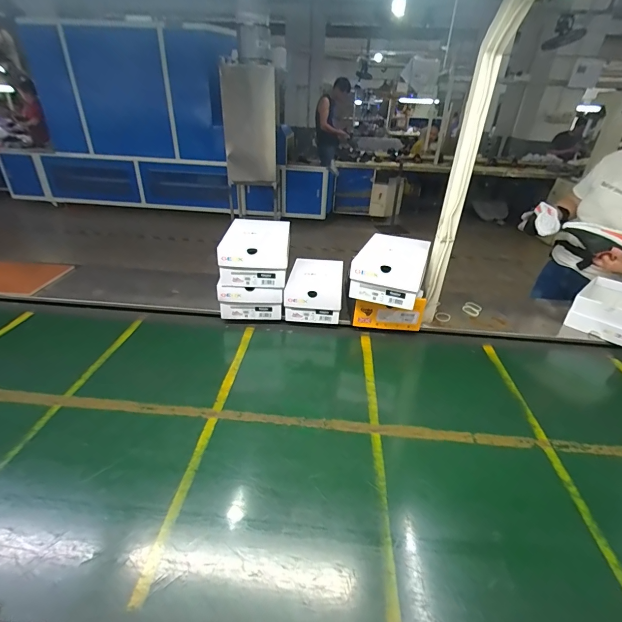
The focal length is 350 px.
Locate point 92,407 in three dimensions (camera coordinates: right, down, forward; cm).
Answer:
(-47.8, 21.1, 75.5)

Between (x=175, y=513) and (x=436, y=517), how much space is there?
1.435ft

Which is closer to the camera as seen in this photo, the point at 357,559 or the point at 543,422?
the point at 357,559

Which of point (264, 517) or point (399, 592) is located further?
point (264, 517)

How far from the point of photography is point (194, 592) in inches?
18.63

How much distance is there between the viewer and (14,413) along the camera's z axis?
0.748 m

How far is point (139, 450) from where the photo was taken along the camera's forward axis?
0.655 m

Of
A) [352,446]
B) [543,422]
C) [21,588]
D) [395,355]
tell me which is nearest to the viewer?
[21,588]

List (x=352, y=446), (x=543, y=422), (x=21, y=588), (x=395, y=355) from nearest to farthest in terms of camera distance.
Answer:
(x=21, y=588) < (x=352, y=446) < (x=395, y=355) < (x=543, y=422)

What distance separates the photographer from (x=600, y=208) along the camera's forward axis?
1.233 metres

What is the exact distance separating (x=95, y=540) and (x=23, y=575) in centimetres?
9.0

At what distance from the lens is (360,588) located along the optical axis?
1.606 feet

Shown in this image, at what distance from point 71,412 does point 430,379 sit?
36.42 inches

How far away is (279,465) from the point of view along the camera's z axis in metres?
0.653

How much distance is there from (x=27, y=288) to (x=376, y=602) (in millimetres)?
1587

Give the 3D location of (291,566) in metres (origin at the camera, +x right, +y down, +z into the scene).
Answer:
(-0.029, 0.375, 0.508)

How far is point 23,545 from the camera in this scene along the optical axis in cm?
52.2

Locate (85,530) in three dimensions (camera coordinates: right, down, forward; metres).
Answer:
(-0.355, 0.345, 0.544)

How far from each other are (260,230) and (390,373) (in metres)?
0.603

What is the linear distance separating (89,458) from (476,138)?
106.8 cm

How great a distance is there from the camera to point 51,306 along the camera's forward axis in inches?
43.59

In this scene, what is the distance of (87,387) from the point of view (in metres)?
0.834

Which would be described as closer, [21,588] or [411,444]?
[21,588]
